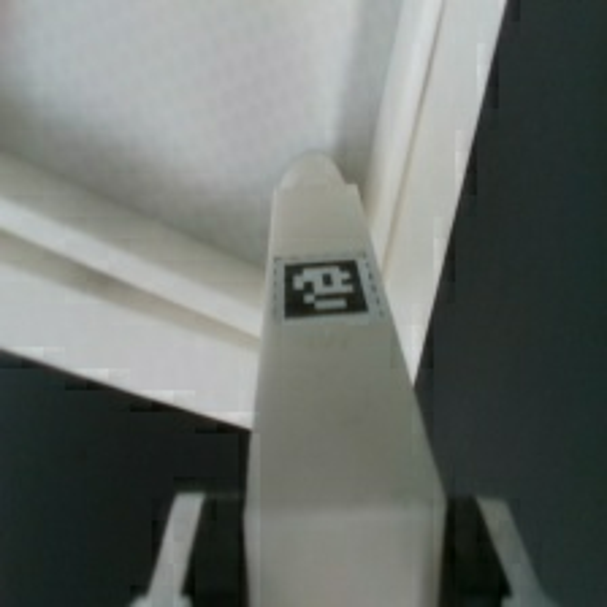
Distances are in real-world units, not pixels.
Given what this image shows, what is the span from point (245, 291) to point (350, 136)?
5.8cm

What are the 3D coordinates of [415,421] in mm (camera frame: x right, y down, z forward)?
(19, 12, 76)

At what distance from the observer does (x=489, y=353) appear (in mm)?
213

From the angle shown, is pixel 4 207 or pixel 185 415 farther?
pixel 185 415

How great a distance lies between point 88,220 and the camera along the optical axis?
6.62 inches

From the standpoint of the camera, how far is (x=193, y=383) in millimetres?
173

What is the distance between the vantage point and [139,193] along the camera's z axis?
0.599 feet

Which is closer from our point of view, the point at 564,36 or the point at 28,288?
the point at 28,288

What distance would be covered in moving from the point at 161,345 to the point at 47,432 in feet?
0.27

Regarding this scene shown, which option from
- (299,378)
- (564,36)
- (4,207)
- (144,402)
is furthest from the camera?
(144,402)

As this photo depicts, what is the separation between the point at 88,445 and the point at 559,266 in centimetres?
23.3

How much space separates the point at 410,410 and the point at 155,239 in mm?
130

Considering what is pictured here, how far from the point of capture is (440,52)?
152 mm

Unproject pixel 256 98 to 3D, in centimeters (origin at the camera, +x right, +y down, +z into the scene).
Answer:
(-2.1, -4.7, 17.7)

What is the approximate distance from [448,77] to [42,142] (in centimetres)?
16.1

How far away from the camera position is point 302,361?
0.284ft

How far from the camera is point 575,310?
21.1 cm

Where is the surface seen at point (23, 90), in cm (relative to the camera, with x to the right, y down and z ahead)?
(-11.3, -4.7, 17.0)

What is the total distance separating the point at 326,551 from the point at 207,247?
13.3cm

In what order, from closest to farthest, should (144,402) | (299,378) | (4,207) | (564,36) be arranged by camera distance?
(299,378) < (4,207) < (564,36) < (144,402)

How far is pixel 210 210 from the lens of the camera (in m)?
0.19

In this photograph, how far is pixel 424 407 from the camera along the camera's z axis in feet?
0.71

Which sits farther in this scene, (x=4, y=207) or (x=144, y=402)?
(x=144, y=402)
